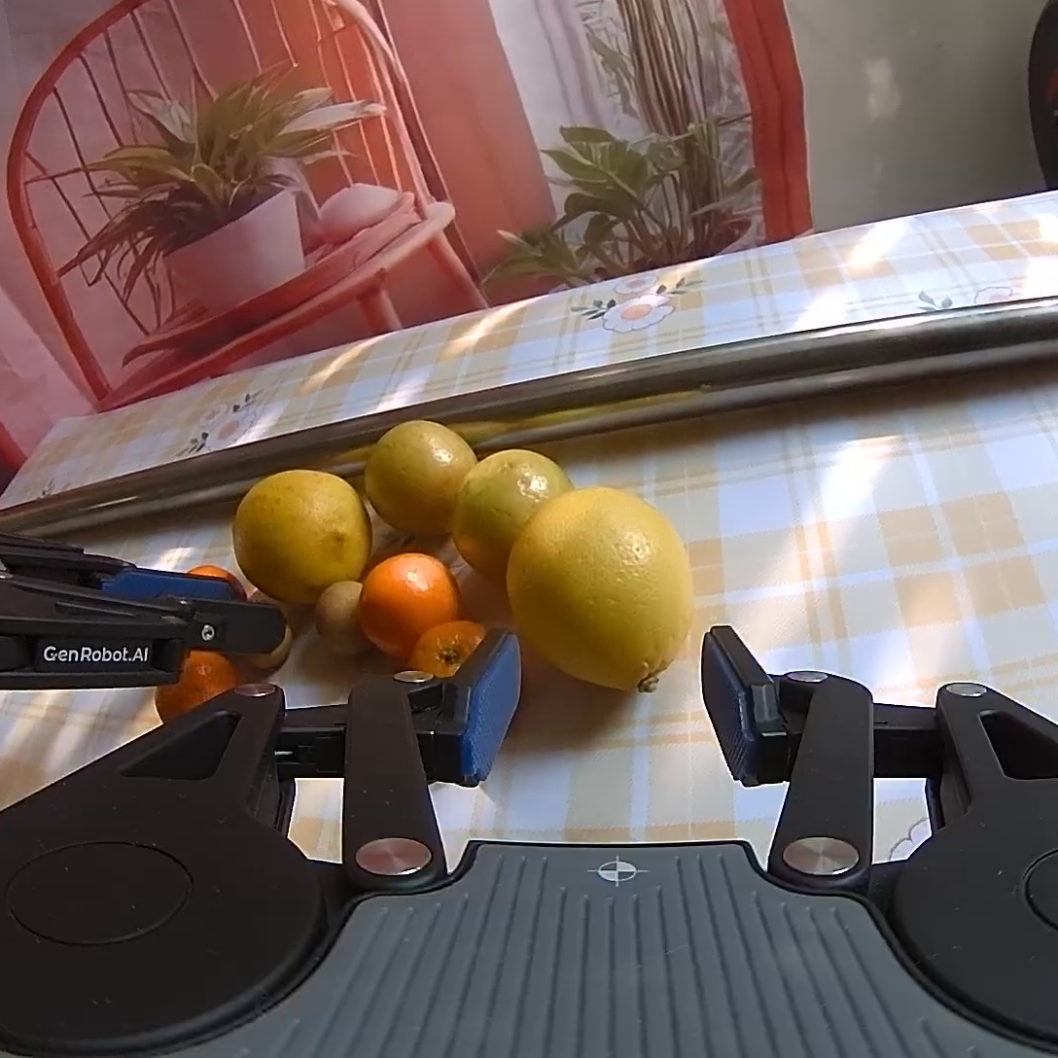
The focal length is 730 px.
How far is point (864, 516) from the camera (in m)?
0.247
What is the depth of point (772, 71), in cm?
81.3
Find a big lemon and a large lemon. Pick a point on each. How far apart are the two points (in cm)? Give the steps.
Big lemon: pixel (509, 484), depth ≈ 24.9 cm
Large lemon: pixel (601, 599), depth ≈ 19.9 cm
Gap in the image plane ≈ 4.5 cm
Depth gap = 24.9 − 19.9 = 5.0 cm
Total distance = √(gap in the image plane² + depth gap²) = √(4.5² + 5.0²) = 6.7 cm
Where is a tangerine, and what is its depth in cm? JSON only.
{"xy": [406, 594], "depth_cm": 23.8}
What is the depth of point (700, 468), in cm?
28.7
